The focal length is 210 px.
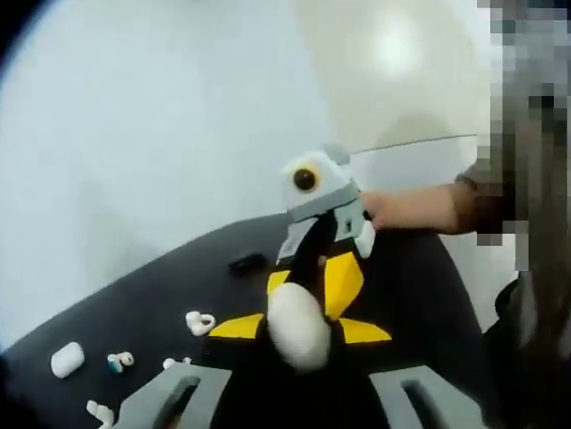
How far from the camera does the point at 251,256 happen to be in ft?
1.002

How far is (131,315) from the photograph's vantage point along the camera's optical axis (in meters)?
0.218

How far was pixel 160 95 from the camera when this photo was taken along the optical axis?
2.027ft

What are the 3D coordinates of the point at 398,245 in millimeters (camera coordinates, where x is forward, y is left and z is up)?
(245, -145, -39)

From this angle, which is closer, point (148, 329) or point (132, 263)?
point (148, 329)

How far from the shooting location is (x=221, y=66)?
71.2 cm

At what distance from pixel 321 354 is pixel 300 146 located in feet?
2.168

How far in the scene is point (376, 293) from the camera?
6.50 inches

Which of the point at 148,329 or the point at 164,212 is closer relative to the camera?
the point at 148,329

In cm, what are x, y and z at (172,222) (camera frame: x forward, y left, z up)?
(65.1, 38.3, -2.3)

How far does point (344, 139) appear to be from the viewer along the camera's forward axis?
61.8 centimetres

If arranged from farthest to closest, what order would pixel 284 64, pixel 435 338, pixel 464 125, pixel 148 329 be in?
pixel 284 64 > pixel 464 125 > pixel 148 329 > pixel 435 338

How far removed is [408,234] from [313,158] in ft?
0.586

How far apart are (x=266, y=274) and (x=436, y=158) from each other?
585 millimetres

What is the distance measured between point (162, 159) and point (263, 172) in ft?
1.226

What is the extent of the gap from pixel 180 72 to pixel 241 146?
463 mm

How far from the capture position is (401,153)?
55.4 cm

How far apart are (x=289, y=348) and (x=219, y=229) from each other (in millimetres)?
755

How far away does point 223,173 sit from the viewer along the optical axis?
33.16 inches

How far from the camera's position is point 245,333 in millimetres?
86

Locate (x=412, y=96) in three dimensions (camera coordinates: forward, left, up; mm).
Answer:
(482, -370, 357)

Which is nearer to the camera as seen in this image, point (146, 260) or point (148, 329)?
point (148, 329)

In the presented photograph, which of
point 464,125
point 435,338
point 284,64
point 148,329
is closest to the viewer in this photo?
point 435,338
